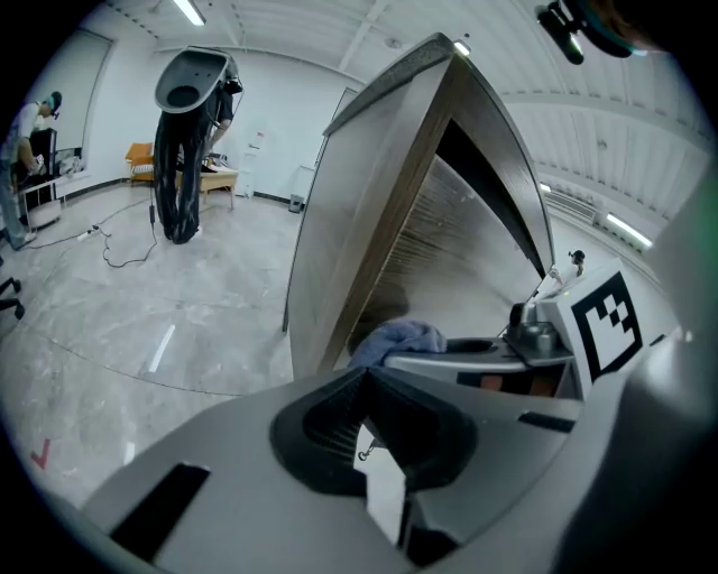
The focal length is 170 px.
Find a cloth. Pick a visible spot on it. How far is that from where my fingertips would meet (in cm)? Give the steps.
Where the fingertips would meet: pixel (373, 364), depth: about 11.0 cm
Cloth: pixel (403, 335), depth: about 13.9 cm
Forward = object depth - fingertip depth = 13.9 - 11.0 = 2.9 cm
Right of the fingertips: about 2.7 cm
Down from the fingertips: about -1.2 cm
Distance = sqrt(forward^2 + right^2 + down^2) = sqrt(2.9^2 + 2.7^2 + (-1.2)^2) = 4.1 cm
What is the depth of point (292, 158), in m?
2.481
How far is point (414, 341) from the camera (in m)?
0.130
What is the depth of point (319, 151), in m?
2.594
